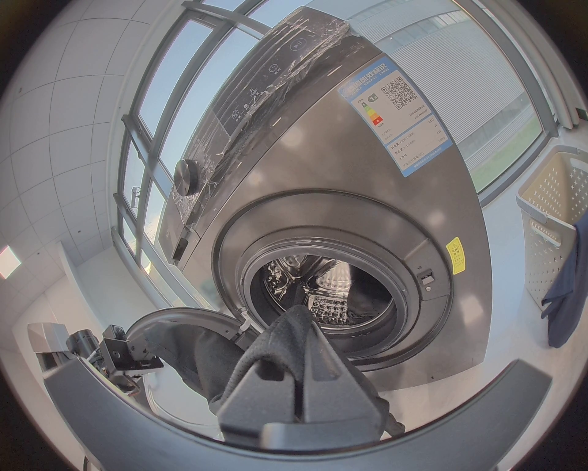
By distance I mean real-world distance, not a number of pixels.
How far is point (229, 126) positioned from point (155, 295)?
4.101 m

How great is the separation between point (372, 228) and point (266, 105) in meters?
0.183

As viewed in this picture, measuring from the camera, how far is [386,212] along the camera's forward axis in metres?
0.160

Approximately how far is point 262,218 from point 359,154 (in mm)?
147

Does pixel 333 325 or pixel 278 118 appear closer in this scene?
pixel 278 118

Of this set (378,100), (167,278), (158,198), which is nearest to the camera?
(378,100)

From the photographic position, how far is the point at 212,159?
0.624 ft

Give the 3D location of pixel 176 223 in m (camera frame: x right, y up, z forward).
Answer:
(-0.242, 0.022, 0.282)

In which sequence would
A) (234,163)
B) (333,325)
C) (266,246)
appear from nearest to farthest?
(234,163), (266,246), (333,325)

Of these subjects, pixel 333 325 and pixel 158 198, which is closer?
pixel 333 325

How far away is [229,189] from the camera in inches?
8.21

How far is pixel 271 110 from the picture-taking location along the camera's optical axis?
145mm

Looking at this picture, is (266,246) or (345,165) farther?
(266,246)

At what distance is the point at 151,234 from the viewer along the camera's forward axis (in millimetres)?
1918

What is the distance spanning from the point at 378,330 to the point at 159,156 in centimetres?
212.6

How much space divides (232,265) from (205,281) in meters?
0.123

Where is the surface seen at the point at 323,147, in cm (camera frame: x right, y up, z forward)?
(3.0, 9.0, 15.0)

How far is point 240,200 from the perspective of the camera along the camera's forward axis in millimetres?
212

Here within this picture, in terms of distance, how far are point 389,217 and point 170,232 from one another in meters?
0.419

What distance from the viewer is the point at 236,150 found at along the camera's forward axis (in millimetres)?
176

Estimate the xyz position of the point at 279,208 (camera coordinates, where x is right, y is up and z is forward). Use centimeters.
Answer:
(-1.9, 3.4, 20.4)

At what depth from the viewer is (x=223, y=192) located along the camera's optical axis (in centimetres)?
21.3

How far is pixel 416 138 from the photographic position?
0.116 meters
